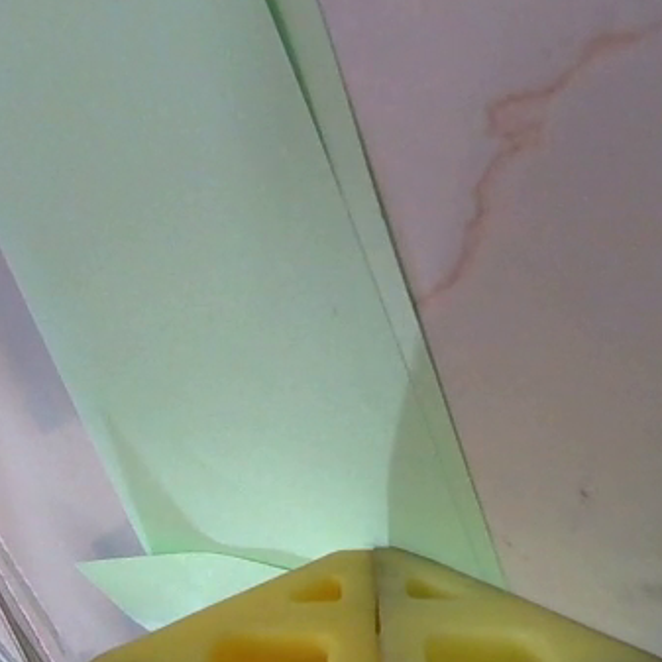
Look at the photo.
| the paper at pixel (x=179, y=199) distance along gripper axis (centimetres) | 2.1 |
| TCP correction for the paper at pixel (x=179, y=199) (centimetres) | 2.5 to the left, 4.2 up |
